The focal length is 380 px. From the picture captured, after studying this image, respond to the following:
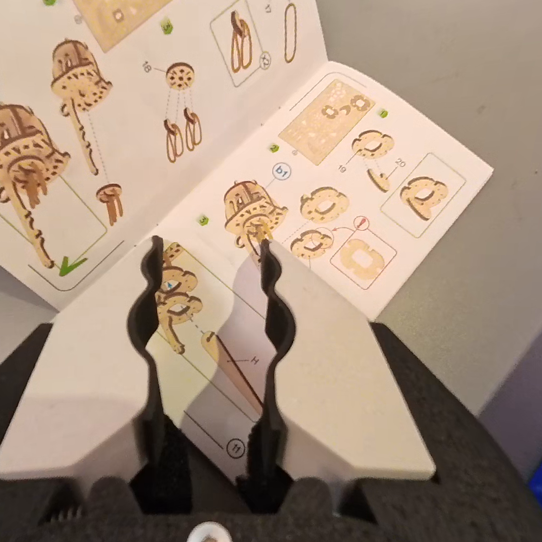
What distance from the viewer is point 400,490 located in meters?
0.062

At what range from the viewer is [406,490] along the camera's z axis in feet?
0.205

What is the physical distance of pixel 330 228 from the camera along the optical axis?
0.540 ft

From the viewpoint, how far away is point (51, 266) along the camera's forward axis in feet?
0.415

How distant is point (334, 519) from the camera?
0.054m

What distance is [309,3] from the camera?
0.171 m

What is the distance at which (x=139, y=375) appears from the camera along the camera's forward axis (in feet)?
0.247

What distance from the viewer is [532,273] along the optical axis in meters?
0.172
